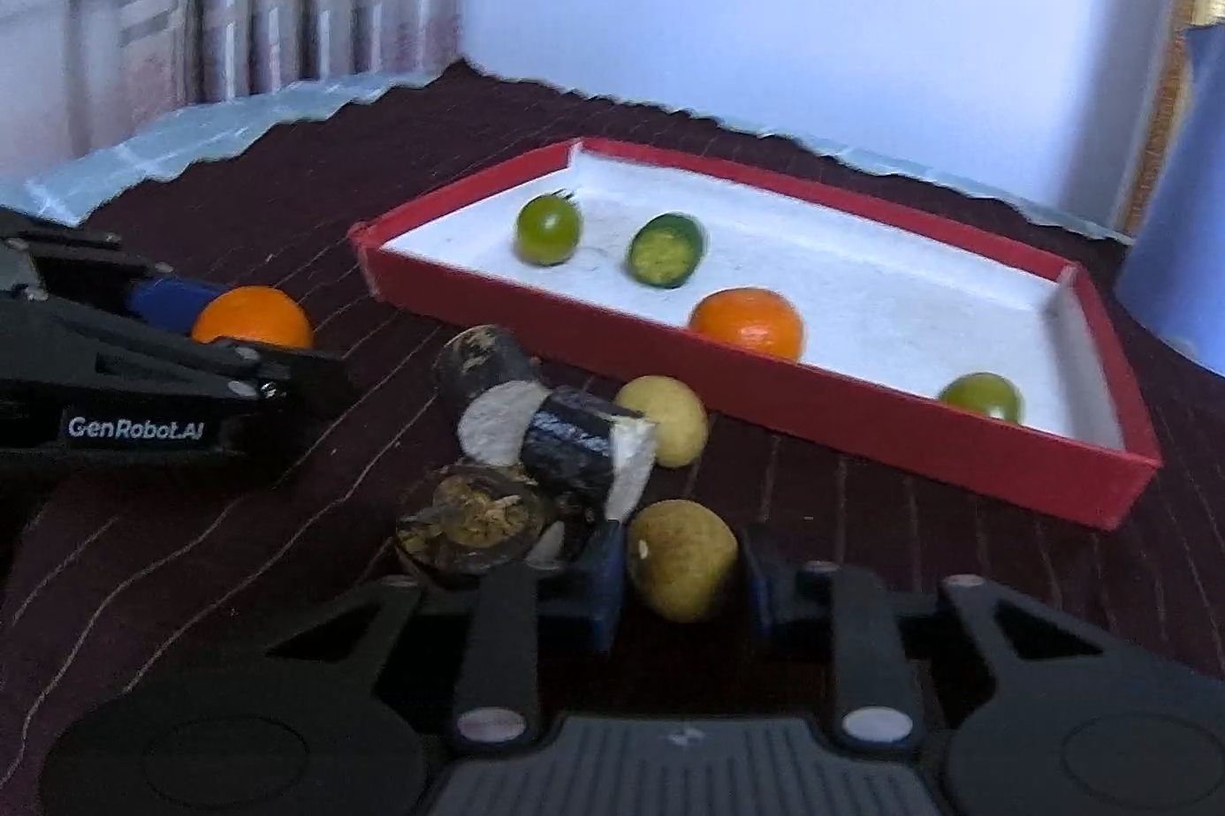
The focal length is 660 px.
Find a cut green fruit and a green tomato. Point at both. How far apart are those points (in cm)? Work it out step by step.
Cut green fruit: at (665, 252), depth: about 30.0 cm
Green tomato: at (547, 223), depth: about 30.4 cm
Gap across the image: about 5.8 cm
Depth gap = 30.4 - 30.0 = 0.4 cm
Straight-line distance = sqrt(gap across the image^2 + depth gap^2) = sqrt(5.8^2 + 0.4^2) = 5.8 cm
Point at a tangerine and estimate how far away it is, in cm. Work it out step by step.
Position in the image: (753, 320)
Edges: (698, 303), (803, 332)
Span in the image = sqrt((803 - 698)^2 + (332 - 303)^2) = 109 px
Physical span: about 4.0 cm
Depth = focal length * physical span / span in the image = 660 * 4.0 / 109 = 24.2 cm
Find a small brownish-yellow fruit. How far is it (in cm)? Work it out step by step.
Position in the image: (680, 542)
Edges: (656, 612), (698, 504)
Span in the image = sqrt((698 - 656)^2 + (612 - 504)^2) = 116 px
Physical span: about 2.5 cm
Depth = focal length * physical span / span in the image = 660 * 2.5 / 116 = 14.2 cm
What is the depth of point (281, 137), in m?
0.503
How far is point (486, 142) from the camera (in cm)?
50.7
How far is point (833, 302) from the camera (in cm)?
31.7
